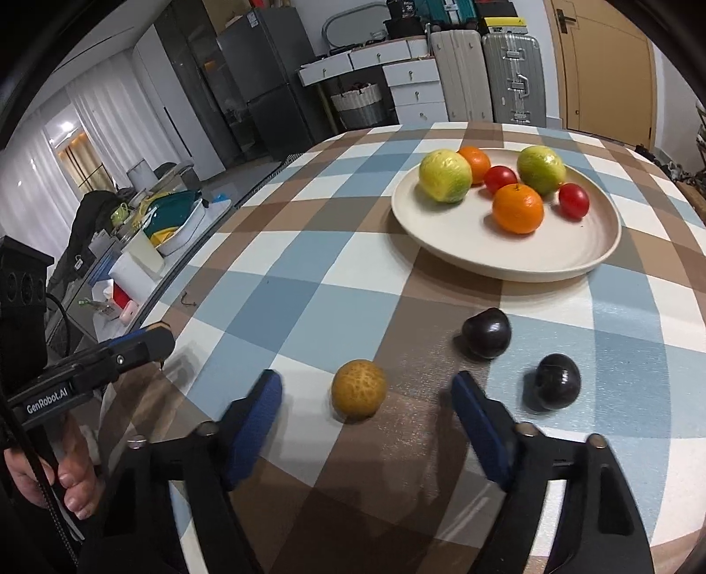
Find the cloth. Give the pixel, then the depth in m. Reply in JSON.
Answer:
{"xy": [313, 412], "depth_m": 0.142}

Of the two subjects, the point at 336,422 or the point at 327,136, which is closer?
the point at 336,422

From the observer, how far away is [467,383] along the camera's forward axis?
104mm

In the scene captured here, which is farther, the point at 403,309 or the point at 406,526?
the point at 403,309

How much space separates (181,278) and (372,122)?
1.827 metres

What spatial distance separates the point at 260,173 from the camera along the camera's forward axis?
206.0 centimetres

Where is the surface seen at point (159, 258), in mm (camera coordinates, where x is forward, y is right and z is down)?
(560, -550, -126)

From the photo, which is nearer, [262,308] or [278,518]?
[278,518]

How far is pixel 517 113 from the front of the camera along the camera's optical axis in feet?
3.660

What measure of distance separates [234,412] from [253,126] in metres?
2.738

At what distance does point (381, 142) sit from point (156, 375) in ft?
1.497

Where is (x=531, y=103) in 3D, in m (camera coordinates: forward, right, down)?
(1.013, 0.963, -1.179)

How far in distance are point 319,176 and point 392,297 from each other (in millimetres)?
268

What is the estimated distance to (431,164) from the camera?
0.196 metres

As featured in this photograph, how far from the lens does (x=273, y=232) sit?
0.935 feet

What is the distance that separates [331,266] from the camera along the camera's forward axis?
0.217 meters

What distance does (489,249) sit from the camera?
0.178 meters

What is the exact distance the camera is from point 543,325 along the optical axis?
0.135 m
